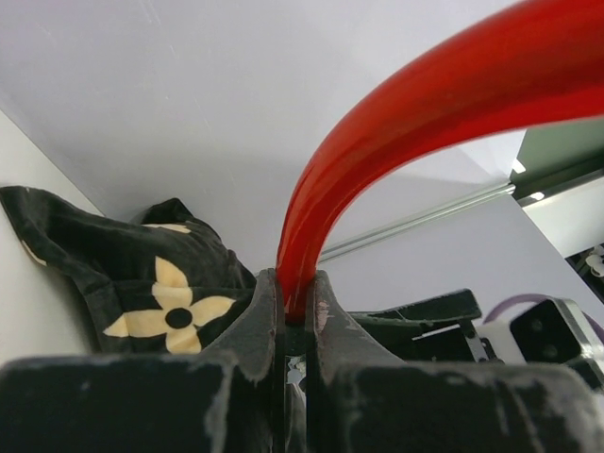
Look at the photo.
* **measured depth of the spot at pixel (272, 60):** 25.2 inches
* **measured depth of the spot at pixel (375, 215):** 42.0 inches
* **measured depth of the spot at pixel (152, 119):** 25.8 inches
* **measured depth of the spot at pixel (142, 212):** 31.8 inches
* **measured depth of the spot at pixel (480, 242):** 42.0 inches
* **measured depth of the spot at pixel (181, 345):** 21.4 inches
